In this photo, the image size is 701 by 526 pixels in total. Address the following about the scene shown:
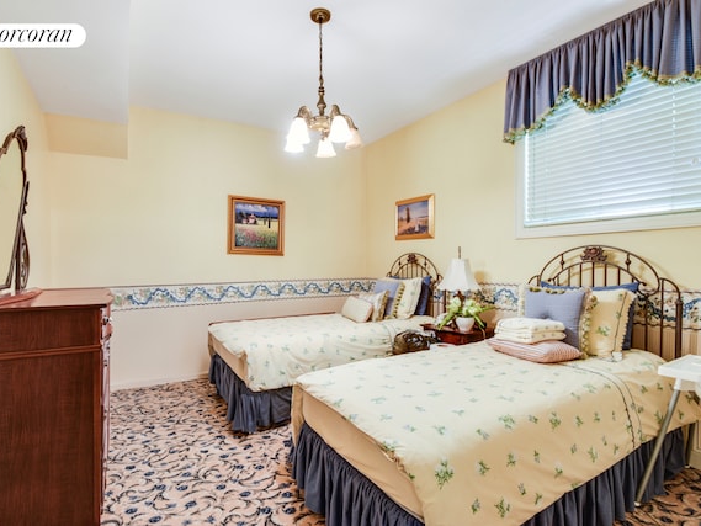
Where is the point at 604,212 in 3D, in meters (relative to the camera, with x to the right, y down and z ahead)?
(1.83, -0.36, 2.67)

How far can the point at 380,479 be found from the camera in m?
1.37

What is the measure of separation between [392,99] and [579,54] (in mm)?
1597

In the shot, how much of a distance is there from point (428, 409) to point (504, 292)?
2102 mm

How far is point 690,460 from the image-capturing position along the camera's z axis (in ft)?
7.42

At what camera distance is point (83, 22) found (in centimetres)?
186

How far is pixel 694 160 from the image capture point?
2.25 meters

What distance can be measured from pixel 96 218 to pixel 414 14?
3.27 meters

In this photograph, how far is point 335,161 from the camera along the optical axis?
15.8 feet

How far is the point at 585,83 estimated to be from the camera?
8.65ft

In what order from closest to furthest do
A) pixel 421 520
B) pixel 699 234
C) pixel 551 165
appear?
pixel 421 520 → pixel 699 234 → pixel 551 165

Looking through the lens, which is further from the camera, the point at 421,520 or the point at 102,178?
the point at 102,178

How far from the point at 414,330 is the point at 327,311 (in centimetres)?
164

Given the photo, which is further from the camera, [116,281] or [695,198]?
[116,281]

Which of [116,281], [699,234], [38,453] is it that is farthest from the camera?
[116,281]

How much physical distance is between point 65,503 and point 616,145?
372cm

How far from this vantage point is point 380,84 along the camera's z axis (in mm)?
3359

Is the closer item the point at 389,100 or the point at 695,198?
the point at 695,198

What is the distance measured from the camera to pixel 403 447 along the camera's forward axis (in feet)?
4.10

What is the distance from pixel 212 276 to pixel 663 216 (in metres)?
3.91

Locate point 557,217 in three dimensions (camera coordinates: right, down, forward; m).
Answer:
(1.66, -0.36, 2.97)

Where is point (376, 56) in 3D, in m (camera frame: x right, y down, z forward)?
(0.20, -1.62, 2.88)

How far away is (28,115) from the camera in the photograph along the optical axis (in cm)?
247
